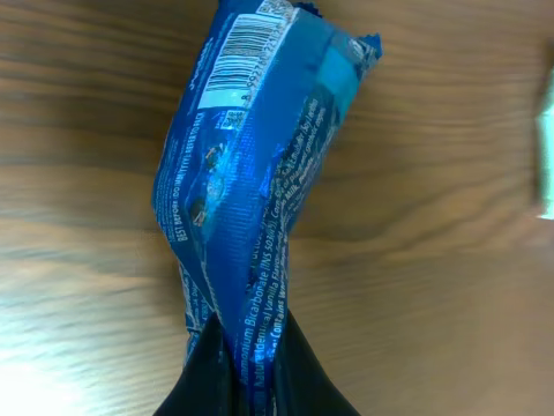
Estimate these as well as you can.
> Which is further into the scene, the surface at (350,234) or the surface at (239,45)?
surface at (350,234)
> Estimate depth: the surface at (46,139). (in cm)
13.8
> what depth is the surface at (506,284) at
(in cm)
32.6
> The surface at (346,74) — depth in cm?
8.1
